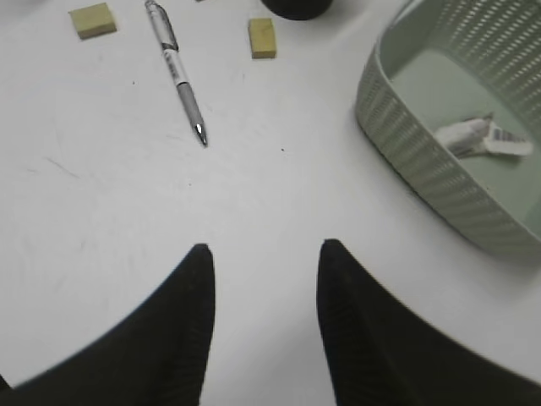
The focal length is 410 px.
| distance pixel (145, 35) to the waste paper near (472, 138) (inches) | 11.5 |
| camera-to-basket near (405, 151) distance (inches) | 12.4 |
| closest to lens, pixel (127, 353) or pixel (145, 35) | pixel (127, 353) |
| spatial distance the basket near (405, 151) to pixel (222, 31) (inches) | 7.6 |
